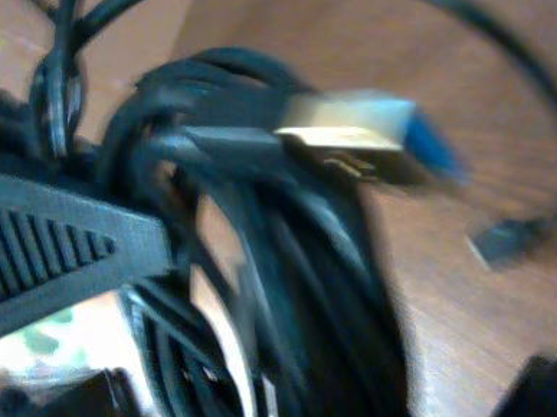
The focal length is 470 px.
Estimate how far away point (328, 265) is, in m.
0.099
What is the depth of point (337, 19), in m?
0.421
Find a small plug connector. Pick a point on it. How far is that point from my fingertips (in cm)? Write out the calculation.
Where the fingertips would meet: pixel (319, 404), depth: about 9.5 cm
Small plug connector: pixel (507, 240), depth: about 23.2 cm
Forward = object depth - fingertip depth = 23.2 - 9.5 = 13.7 cm
Right of the fingertips: about 9.3 cm
Down from the fingertips: about -3.1 cm
Straight-line distance = sqrt(forward^2 + right^2 + down^2) = sqrt(13.7^2 + 9.3^2 + (-3.1)^2) = 16.8 cm
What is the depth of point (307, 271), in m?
0.099
